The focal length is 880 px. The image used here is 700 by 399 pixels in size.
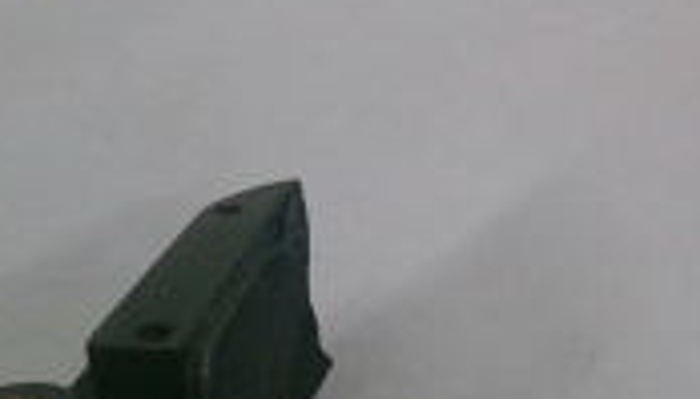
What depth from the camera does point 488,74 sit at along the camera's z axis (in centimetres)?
16.1

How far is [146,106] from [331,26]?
3.6cm

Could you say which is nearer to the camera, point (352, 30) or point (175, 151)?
point (175, 151)

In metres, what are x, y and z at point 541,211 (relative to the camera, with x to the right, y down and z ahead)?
(0.033, 0.002, 0.148)

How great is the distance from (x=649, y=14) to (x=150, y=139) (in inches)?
4.17

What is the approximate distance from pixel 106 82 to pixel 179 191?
0.022m

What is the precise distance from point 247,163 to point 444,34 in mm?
48

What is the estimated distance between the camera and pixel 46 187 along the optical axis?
13.1 cm

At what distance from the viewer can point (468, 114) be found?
0.155m

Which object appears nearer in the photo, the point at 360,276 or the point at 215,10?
the point at 360,276

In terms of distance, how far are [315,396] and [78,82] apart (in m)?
0.060

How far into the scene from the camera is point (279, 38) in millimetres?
154

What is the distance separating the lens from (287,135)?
145 millimetres

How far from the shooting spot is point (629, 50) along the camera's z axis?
0.172 metres

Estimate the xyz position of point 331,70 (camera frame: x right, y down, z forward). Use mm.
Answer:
(-3, -22, 153)

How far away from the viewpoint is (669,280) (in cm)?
14.6

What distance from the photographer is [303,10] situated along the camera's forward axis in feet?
0.521

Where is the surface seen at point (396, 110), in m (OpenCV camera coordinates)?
(0.008, -0.015, 0.152)

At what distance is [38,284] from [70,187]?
15 millimetres

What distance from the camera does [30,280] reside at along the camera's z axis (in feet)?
0.407
